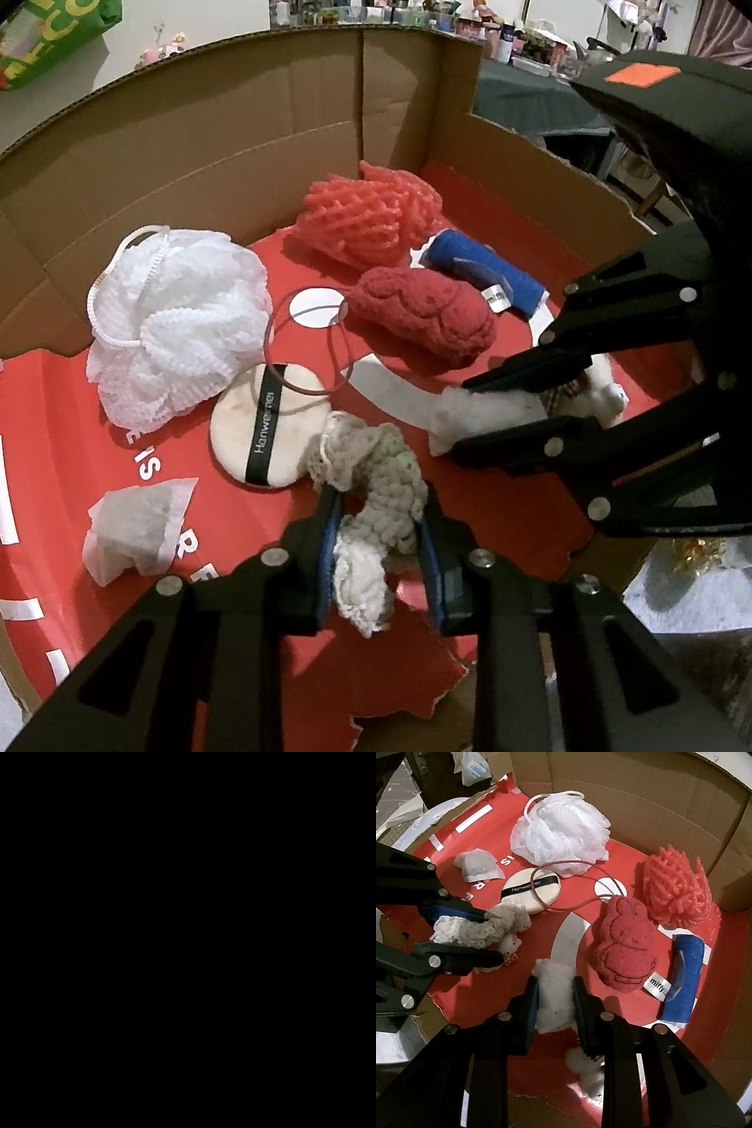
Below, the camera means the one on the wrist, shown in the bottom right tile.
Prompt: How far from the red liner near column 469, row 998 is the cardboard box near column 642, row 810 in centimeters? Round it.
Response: Just about 24 cm.

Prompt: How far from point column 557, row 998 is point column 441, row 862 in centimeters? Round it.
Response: Just about 20 cm.

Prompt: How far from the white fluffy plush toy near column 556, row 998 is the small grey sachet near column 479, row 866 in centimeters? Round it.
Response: Just about 15 cm.

